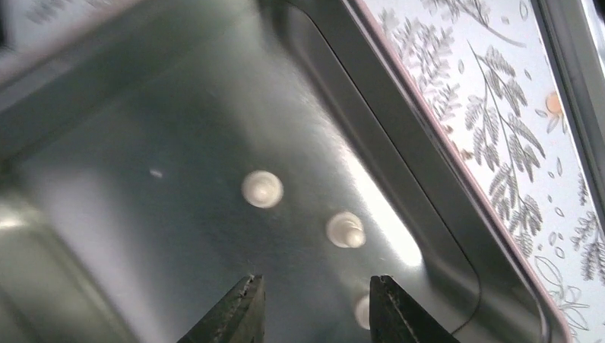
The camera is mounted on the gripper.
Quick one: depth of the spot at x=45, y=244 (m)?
approx. 0.147m
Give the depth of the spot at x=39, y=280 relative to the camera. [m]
approx. 0.146m
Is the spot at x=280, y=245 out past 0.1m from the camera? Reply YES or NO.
YES
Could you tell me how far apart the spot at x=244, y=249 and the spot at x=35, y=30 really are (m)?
approx. 0.134m
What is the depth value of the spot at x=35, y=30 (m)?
approx. 0.148m
